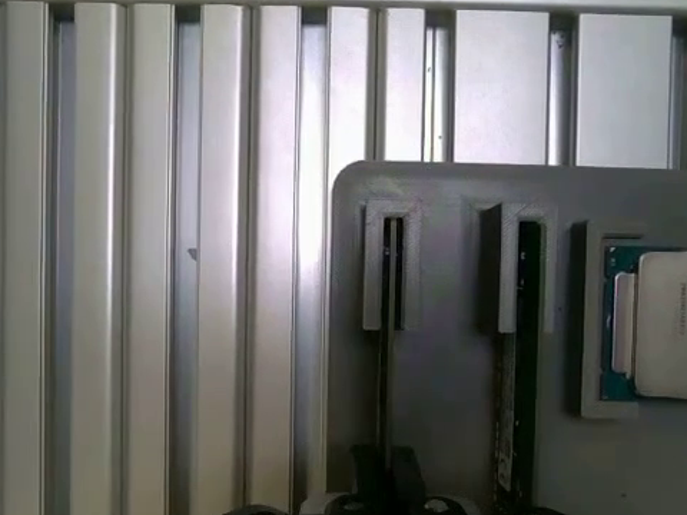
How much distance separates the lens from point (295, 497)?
0.178 metres

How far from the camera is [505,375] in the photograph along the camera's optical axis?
160mm

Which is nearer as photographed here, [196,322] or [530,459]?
[530,459]

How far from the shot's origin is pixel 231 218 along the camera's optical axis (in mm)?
181

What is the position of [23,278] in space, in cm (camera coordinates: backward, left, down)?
(-17.9, 10.3, 0.7)

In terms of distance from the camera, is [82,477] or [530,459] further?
[82,477]

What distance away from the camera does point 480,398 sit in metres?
0.169

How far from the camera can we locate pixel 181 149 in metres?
0.184

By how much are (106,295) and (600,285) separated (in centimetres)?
15.1

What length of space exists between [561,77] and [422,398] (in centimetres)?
11.3

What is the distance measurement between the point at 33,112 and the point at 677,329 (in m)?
0.206

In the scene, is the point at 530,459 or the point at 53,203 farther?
the point at 53,203

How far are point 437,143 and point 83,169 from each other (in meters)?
0.113

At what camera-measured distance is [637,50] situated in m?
0.184

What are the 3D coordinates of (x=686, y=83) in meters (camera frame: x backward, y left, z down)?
(-0.187, -0.112, -0.057)

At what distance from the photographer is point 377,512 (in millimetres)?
105

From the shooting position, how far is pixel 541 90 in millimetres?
183
